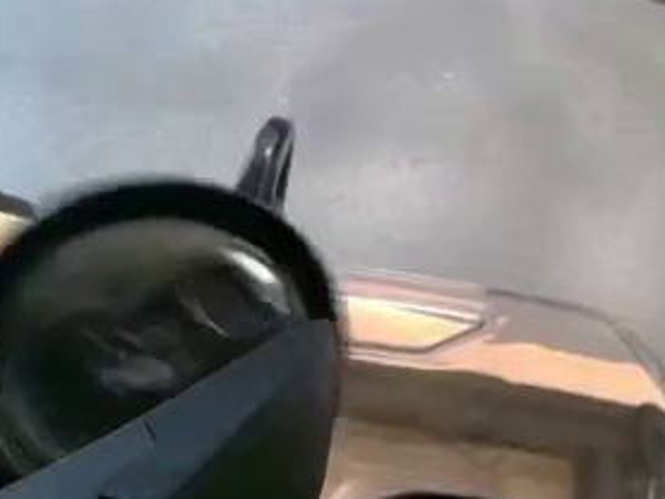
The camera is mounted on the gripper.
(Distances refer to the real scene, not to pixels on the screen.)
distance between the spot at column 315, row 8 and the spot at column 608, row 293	0.74 metres.
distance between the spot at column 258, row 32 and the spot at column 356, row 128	0.25 metres.
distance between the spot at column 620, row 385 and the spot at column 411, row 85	1.16 metres.
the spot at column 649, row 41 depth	1.53 metres.
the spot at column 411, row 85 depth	1.38 metres.
